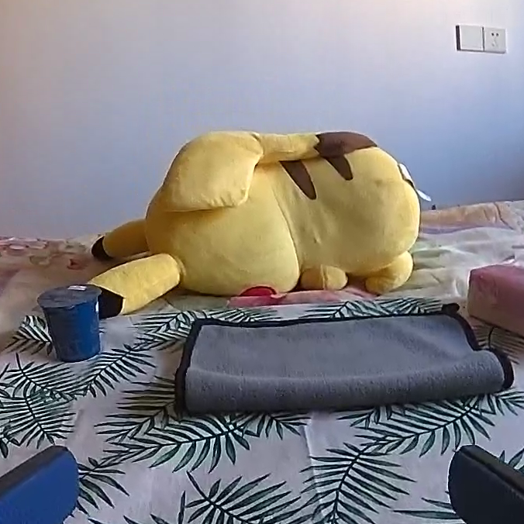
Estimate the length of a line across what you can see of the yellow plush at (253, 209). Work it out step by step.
True span ≈ 21.3 cm
Edge pixels: (247, 132), (259, 286)
Span in the image = sqrt((259 - 247)^2 + (286 - 132)^2) = 154 px
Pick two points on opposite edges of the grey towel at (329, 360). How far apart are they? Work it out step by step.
True span ≈ 28.0 cm
Edge pixels: (177, 370), (495, 351)
Span in the image = sqrt((495 - 177)^2 + (370 - 351)^2) = 319 px
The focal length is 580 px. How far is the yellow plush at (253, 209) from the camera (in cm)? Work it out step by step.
Depth = focal length * true span / span in the image = 580 * 21.3 / 154 = 80.2 cm
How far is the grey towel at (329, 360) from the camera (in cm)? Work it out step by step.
Depth = focal length * true span / span in the image = 580 * 28.0 / 319 = 50.9 cm
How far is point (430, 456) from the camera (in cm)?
40.8
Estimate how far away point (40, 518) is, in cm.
11.6
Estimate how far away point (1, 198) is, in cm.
174.7
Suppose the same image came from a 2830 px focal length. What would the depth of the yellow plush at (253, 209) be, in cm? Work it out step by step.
Depth = focal length * true span / span in the image = 2830 * 21.3 / 154 = 391.4 cm
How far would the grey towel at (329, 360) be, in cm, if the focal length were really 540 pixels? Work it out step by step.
Depth = focal length * true span / span in the image = 540 * 28.0 / 319 = 47.4 cm
